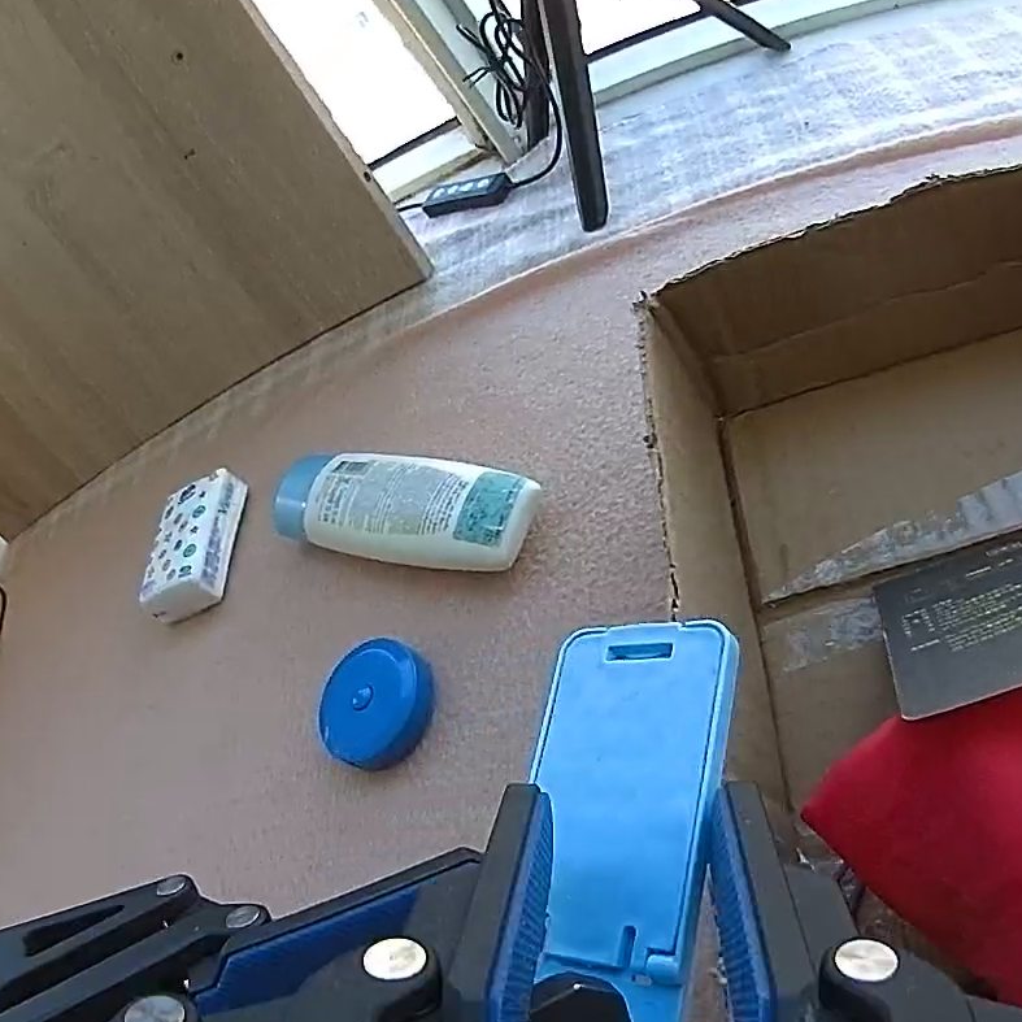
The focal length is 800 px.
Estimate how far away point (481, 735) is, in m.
0.271
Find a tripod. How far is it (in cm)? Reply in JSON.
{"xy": [570, 78], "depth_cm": 34.6}
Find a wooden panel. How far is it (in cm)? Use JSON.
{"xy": [78, 194], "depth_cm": 37.4}
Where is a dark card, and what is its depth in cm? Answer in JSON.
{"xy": [999, 636], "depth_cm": 15.5}
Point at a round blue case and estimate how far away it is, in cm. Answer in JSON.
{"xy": [373, 704], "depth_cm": 28.2}
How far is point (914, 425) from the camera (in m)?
0.246
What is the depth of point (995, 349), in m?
0.245
